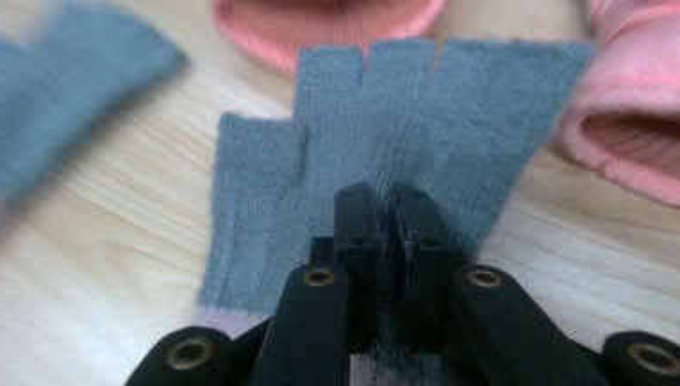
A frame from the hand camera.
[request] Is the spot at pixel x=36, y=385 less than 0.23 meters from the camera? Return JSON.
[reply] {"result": true}
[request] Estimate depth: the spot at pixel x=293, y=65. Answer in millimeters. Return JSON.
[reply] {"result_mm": 176}
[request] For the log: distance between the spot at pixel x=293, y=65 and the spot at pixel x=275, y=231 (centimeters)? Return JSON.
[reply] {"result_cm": 9.7}
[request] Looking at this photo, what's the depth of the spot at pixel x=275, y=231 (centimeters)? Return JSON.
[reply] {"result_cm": 10.7}
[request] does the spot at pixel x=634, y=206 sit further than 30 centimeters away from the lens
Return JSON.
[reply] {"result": false}
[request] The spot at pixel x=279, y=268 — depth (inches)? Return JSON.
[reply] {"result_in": 4.2}
